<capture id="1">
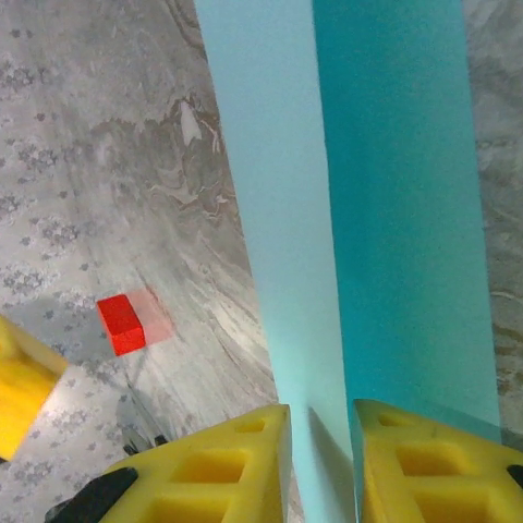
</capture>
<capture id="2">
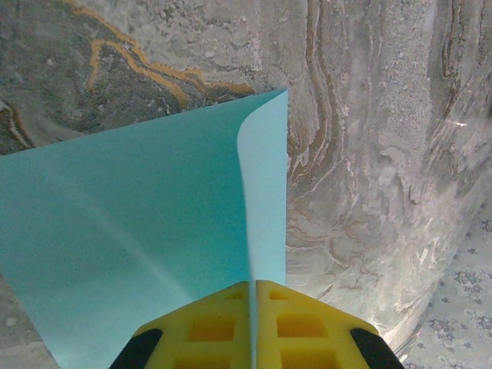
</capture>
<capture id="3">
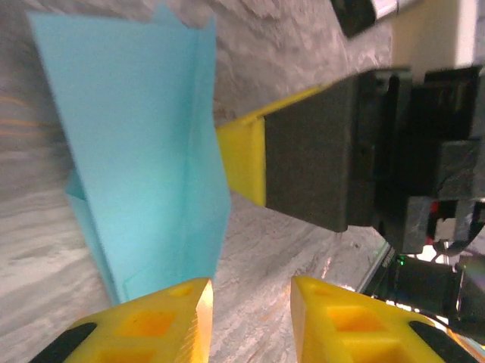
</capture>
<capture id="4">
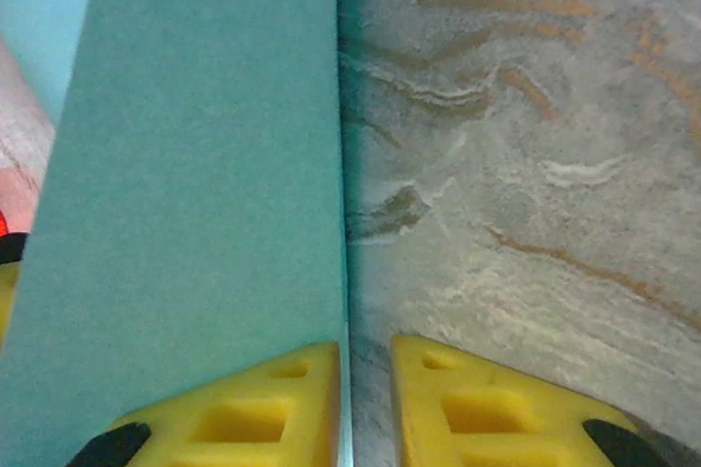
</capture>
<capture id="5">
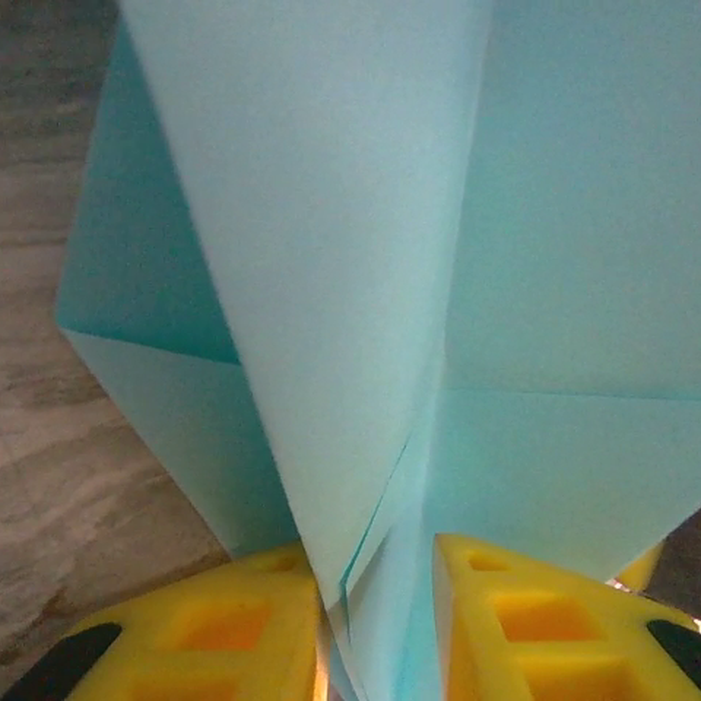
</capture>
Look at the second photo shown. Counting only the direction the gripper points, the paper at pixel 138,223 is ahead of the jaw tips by 0.7 cm.
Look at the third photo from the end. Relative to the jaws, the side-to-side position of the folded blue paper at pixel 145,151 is 4.9 cm left.
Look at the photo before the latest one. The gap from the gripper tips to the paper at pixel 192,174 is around 4.7 cm.
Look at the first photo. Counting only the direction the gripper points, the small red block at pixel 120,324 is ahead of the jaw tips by 28.9 cm.
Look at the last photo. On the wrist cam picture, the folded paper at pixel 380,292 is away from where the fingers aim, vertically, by 4.9 cm up.
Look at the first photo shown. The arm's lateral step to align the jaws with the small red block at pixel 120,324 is 19.7 cm left.
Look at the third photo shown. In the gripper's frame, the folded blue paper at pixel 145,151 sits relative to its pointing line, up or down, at 2.4 cm up.
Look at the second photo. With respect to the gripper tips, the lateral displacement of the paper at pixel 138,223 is 3.4 cm left.
